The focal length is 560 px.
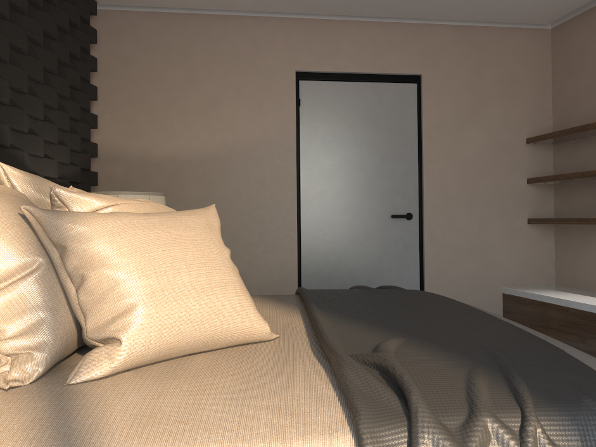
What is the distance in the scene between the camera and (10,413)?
1080 mm

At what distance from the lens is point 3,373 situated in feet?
4.00

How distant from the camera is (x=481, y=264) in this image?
434 cm

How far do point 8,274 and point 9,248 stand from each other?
6cm

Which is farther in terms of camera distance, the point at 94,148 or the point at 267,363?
the point at 94,148

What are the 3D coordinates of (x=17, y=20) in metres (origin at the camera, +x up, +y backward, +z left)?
(1.01, -2.93, 1.37)

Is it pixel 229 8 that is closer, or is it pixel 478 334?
pixel 478 334

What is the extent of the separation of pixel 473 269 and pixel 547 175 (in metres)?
0.99

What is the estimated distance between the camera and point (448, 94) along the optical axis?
4.32 meters

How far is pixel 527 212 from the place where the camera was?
4348 mm

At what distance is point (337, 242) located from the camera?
4.35m

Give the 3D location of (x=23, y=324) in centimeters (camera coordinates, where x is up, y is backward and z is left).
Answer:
(-21, -126, 57)

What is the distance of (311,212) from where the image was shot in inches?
171

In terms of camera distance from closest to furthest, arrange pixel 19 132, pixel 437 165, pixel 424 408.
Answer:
pixel 424 408 → pixel 19 132 → pixel 437 165

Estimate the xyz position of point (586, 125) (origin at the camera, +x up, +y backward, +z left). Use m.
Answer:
(0.68, -3.65, -2.00)

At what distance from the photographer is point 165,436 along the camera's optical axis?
100 cm

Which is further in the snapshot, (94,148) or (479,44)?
(479,44)

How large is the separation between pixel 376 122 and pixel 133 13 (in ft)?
6.47

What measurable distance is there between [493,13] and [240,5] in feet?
6.18

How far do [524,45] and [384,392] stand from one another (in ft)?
13.4

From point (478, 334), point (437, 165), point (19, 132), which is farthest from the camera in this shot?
point (437, 165)

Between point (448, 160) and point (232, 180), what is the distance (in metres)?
1.69

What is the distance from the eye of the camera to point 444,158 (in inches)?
170
